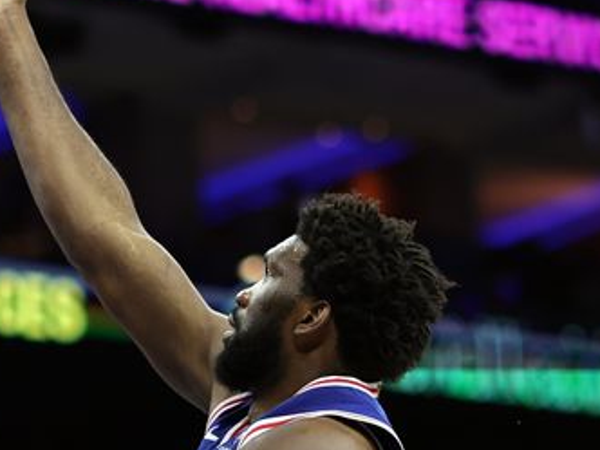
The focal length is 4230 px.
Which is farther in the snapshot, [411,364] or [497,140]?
[497,140]

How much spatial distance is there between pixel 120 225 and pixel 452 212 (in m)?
28.6

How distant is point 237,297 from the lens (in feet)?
21.2

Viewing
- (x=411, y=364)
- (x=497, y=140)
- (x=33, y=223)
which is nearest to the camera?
(x=411, y=364)

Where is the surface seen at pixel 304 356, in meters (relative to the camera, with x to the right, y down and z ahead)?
(0.01, 0.19, 6.14)

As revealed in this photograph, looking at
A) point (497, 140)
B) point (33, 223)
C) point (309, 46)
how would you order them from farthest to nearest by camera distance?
1. point (497, 140)
2. point (309, 46)
3. point (33, 223)

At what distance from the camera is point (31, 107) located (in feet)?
23.4

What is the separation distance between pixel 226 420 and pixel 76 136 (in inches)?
39.5

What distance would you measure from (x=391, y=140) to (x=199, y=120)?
2.31 metres

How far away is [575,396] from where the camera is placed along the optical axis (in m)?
28.7

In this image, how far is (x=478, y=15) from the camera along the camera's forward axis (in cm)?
2673

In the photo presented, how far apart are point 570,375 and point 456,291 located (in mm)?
1475

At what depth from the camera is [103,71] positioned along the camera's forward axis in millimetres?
30859

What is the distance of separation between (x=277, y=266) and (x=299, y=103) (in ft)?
90.1

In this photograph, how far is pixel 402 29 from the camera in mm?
26244

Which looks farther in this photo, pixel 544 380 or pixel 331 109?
pixel 331 109

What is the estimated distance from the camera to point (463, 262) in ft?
100

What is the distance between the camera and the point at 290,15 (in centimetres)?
2547

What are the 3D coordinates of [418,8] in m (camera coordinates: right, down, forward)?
(0.74, -1.35, 26.39)

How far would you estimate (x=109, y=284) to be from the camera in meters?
7.06

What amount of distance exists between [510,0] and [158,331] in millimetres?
20056

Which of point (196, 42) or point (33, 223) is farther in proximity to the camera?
point (196, 42)

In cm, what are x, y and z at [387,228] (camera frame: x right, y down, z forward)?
(13, 1, 616)
